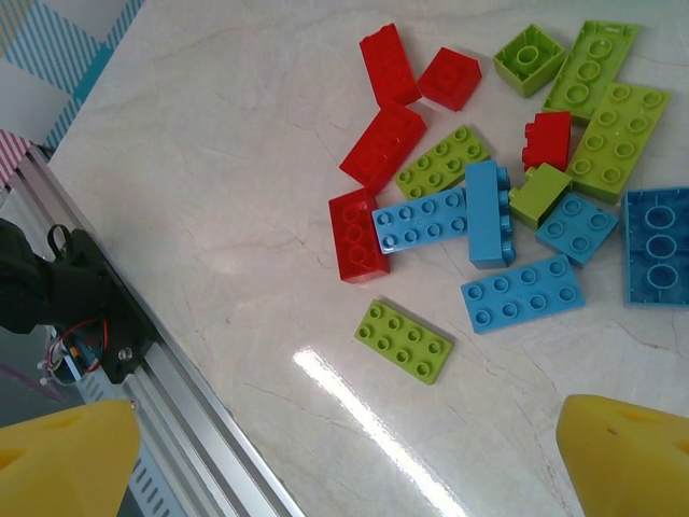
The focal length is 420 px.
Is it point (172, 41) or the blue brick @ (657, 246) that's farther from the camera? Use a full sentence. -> Seen from the camera, of point (172, 41) and the blue brick @ (657, 246) the further one is point (172, 41).
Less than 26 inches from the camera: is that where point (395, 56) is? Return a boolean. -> true
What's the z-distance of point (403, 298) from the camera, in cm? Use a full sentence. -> The depth of point (403, 298) is 30.4 centimeters.
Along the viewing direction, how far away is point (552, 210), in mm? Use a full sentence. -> The range from the camera to point (552, 210) is 254 millimeters.
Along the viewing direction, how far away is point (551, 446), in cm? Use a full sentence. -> From where the picture was taken, point (551, 446) is about 24.4 centimeters away.
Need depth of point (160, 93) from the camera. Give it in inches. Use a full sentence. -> The camera is separated from point (160, 93) by 19.2 inches.
